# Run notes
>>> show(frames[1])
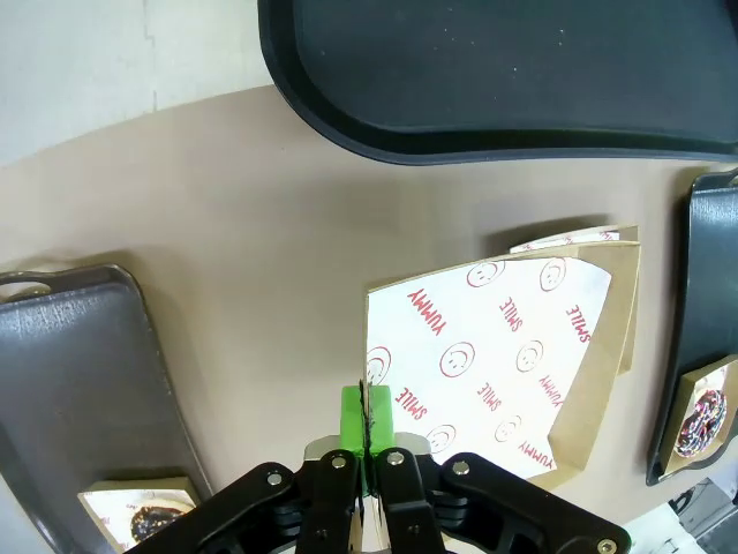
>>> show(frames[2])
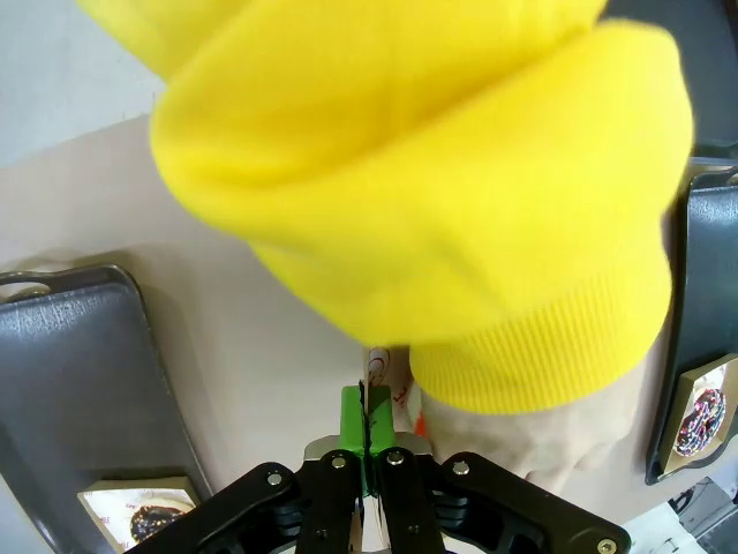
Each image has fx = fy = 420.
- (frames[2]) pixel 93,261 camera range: 28.8 cm
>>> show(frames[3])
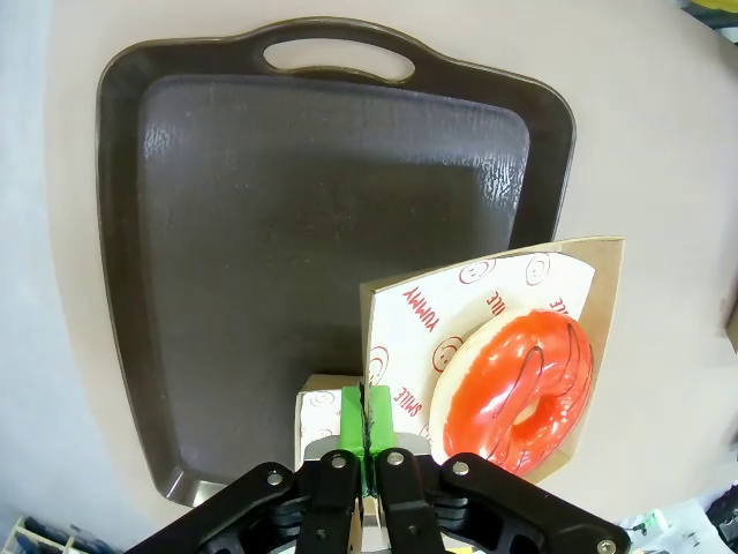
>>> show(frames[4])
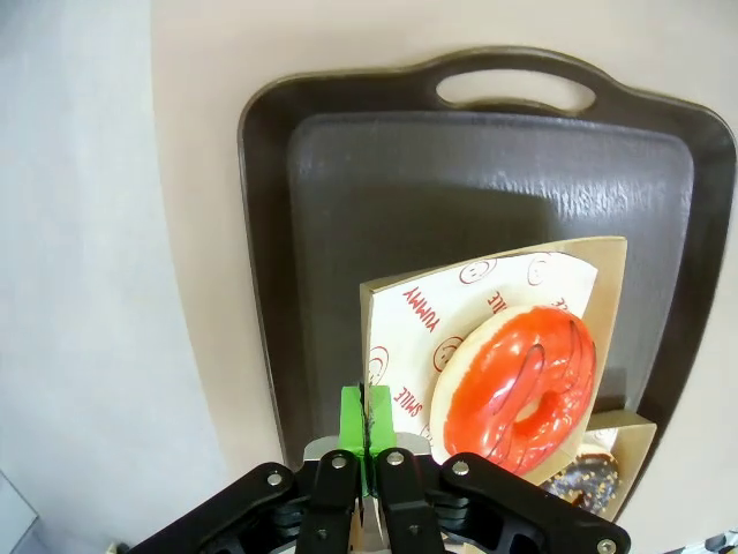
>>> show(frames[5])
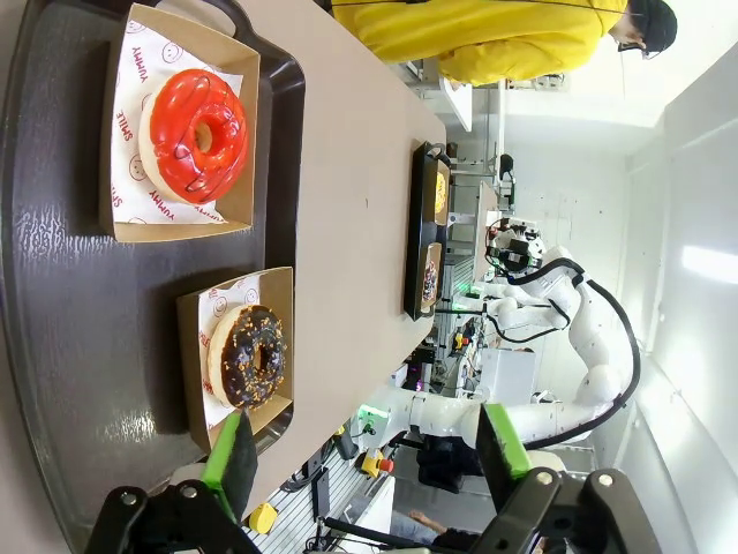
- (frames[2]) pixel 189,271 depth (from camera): 30.1 cm
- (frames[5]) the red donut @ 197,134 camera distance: 26.2 cm
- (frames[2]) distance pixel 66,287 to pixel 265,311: 17.5 cm
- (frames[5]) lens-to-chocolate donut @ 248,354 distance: 33.4 cm
